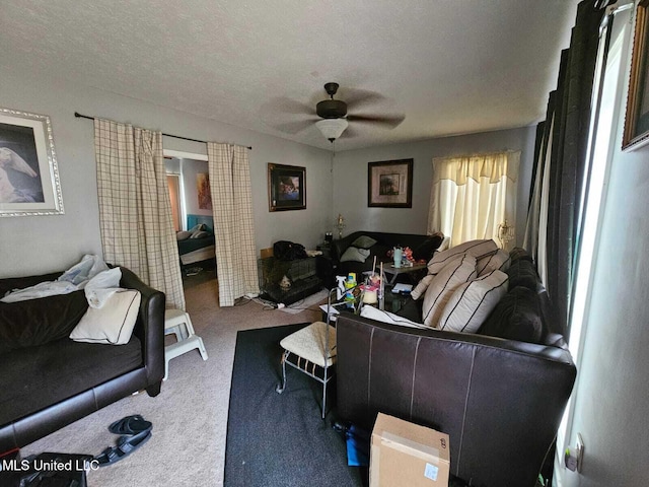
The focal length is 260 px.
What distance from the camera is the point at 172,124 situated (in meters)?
2.96

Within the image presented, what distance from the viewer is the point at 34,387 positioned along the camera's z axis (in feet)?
4.84

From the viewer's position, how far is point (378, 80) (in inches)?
86.0

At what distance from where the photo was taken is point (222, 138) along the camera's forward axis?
3.45 meters

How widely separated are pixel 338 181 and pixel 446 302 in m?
4.07

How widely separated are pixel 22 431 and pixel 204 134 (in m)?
2.99

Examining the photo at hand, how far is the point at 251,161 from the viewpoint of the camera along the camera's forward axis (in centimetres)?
385

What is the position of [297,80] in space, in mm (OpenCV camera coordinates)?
(-222, -1347, 2189)

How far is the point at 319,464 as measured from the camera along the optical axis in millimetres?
1420

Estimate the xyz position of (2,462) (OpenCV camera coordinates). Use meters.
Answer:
(-1.36, 0.93, 1.12)

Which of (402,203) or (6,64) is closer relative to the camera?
(6,64)

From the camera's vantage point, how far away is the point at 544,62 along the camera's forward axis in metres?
1.93

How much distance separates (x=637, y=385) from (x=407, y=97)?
2575 mm

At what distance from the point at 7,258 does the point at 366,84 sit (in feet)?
10.7

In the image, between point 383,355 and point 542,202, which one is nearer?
point 383,355

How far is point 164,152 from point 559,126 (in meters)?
3.44

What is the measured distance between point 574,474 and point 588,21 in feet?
6.10

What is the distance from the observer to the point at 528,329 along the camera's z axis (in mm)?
1181

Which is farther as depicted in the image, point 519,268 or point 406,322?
point 519,268

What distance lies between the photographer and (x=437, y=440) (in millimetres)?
1070

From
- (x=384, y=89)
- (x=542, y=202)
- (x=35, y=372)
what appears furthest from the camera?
(x=384, y=89)

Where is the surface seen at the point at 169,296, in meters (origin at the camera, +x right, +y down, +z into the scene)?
(-1.73, 0.60, 2.96)

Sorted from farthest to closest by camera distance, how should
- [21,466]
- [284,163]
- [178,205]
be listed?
[178,205] > [284,163] > [21,466]
